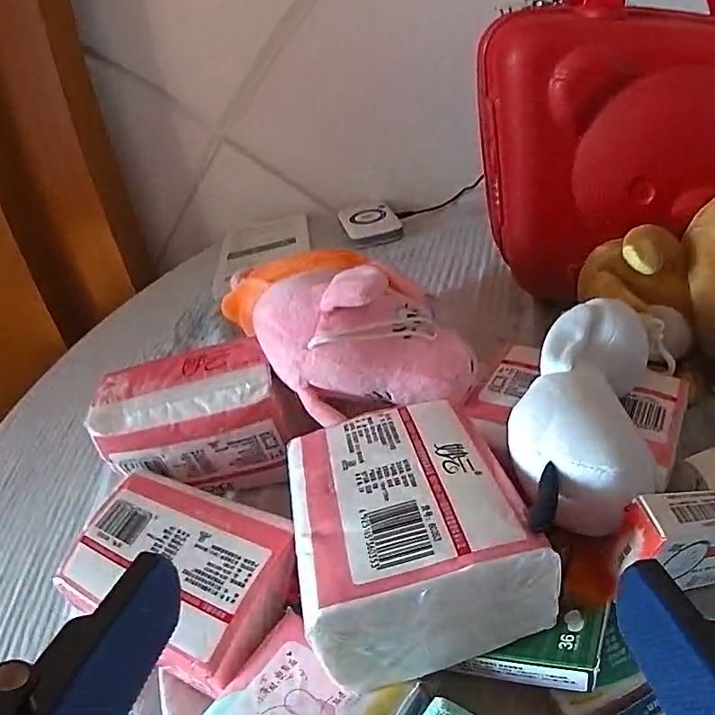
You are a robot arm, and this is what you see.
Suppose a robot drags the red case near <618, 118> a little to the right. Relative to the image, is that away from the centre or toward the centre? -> away from the centre
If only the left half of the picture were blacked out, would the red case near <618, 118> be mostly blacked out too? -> no
